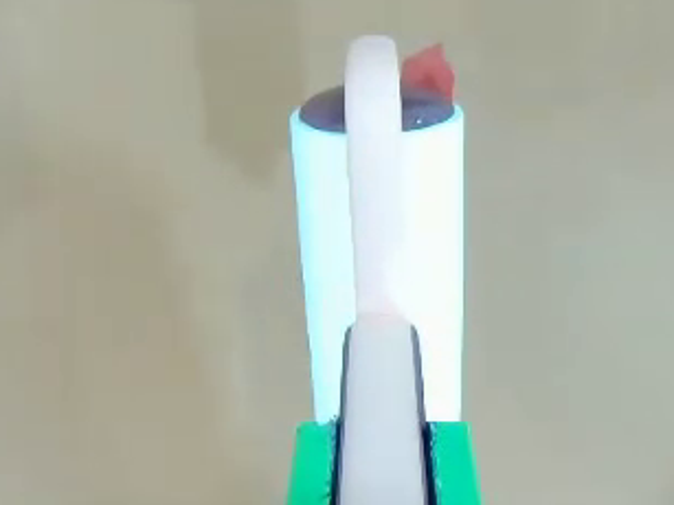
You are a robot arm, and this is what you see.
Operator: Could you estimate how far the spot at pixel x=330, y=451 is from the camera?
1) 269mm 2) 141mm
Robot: 2
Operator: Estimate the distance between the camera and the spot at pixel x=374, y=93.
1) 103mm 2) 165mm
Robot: 2
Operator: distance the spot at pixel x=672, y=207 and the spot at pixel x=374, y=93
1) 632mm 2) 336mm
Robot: 2
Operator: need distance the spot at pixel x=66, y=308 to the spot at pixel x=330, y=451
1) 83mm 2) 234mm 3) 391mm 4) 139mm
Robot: 2
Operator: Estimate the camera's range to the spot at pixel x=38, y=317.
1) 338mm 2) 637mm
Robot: 1
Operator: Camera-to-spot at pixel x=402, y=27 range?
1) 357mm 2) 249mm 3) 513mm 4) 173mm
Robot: 1
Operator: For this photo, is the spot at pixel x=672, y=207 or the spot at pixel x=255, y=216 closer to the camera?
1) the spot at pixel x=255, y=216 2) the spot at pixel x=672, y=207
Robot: 1
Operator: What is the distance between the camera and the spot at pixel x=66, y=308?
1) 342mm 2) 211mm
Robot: 1
